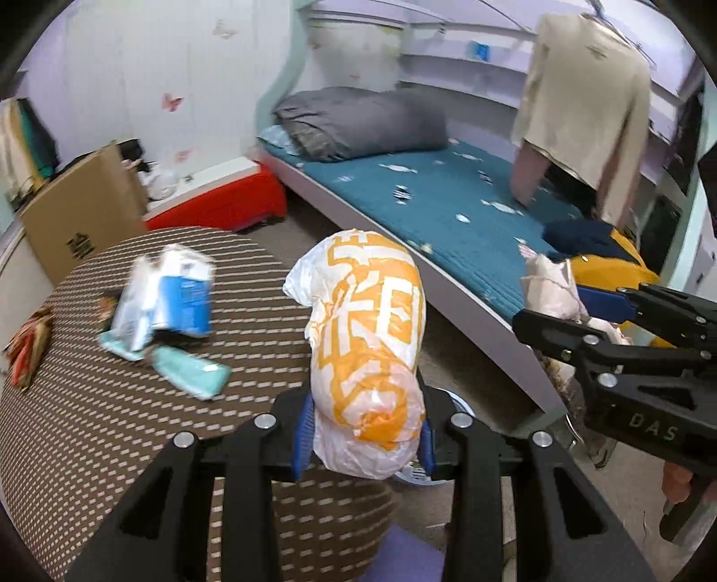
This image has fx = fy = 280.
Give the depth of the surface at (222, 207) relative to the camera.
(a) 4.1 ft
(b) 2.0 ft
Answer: (a) 4.1 ft
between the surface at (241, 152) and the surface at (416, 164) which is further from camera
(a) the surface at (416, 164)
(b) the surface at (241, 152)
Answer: (b) the surface at (241, 152)
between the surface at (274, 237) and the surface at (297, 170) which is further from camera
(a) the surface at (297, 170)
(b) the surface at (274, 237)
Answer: (b) the surface at (274, 237)
